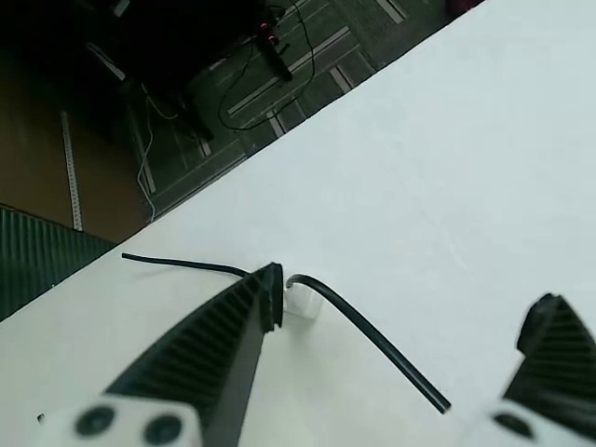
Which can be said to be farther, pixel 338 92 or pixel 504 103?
pixel 338 92

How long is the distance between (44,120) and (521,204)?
4.653 ft

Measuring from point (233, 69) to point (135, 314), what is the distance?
1.36 metres

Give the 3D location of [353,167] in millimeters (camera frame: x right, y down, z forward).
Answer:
(37, -45, 334)

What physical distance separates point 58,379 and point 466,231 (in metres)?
0.38

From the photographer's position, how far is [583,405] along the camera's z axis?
7.9 centimetres

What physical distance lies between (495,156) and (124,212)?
52.26 inches

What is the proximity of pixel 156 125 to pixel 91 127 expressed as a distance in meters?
0.23

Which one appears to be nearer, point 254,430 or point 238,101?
point 254,430

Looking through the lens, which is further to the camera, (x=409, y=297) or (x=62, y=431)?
(x=409, y=297)

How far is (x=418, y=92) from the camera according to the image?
1.086 ft

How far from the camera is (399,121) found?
0.33 metres

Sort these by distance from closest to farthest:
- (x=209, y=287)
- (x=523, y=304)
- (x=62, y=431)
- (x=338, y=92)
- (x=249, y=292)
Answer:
(x=62, y=431) < (x=249, y=292) < (x=523, y=304) < (x=209, y=287) < (x=338, y=92)

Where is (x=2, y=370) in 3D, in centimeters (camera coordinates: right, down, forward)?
(-31.0, 14.9, 42.6)

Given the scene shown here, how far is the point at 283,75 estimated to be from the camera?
4.678ft

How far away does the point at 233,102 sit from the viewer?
59.35 inches

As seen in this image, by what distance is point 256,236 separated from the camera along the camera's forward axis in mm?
351

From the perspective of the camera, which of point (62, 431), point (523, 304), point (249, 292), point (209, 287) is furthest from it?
point (209, 287)

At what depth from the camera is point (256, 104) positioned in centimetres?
145.9

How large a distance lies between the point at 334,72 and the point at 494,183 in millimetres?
1166

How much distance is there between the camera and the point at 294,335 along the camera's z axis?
0.31m

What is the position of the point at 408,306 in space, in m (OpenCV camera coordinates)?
(0.068, 0.056, 0.282)

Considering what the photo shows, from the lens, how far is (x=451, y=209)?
0.29 meters
